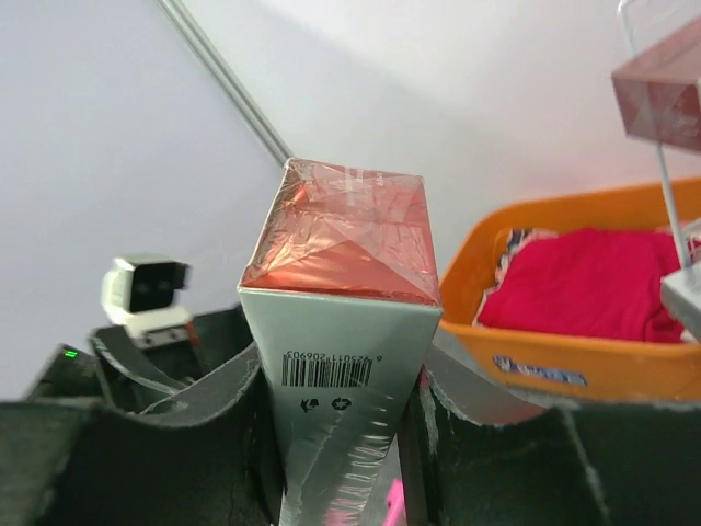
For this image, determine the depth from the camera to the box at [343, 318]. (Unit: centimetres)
Around 8.2cm.

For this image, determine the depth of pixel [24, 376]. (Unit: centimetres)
Around 67.6cm.

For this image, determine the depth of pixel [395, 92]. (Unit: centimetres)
Around 70.2cm.

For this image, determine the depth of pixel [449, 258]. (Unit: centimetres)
Around 92.8cm.

